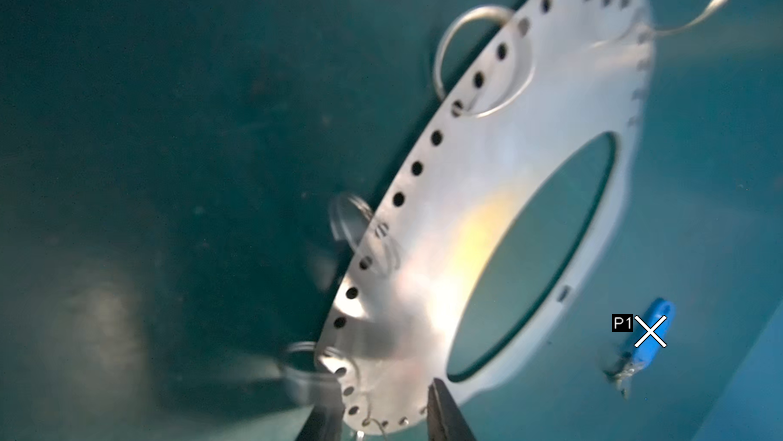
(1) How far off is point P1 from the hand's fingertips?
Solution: 21.3 centimeters
